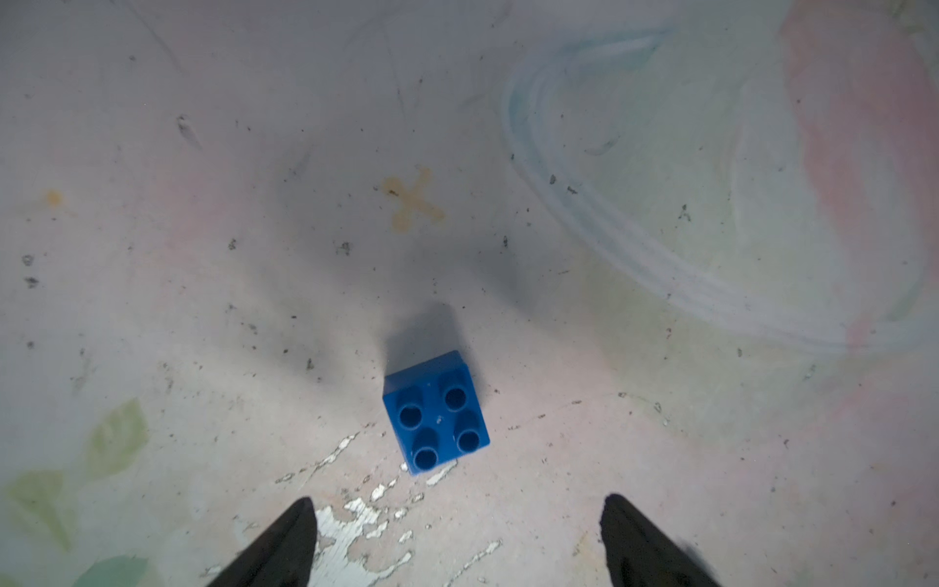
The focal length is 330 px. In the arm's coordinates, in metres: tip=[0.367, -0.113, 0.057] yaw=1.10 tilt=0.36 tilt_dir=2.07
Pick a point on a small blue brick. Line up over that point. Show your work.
Small blue brick: pixel (435, 412)
Going straight down, the gripper lands at: (444, 448)
Error right in the image ≈ -0.002 m
Error up in the image ≈ 0.013 m
Image right, in the arm's axes = (cos(yaw), sin(yaw)) = (cos(1.10), sin(1.10)) = (0.454, 0.891)
Image up, in the arm's axes = (-sin(yaw), cos(yaw)) = (-0.891, 0.454)
Move = error right × image right + error up × image up = -0.002 × (0.454, 0.891) + 0.013 × (-0.891, 0.454) = (-0.012, 0.004) m
Target = tip + move = (0.367, -0.113) + (-0.012, 0.004) = (0.355, -0.109) m
Length of the move = √((-0.012)² + 0.004²) = 0.013 m
Lined up before moving (within 0.02 m)? 0.013 < 0.02, so yes
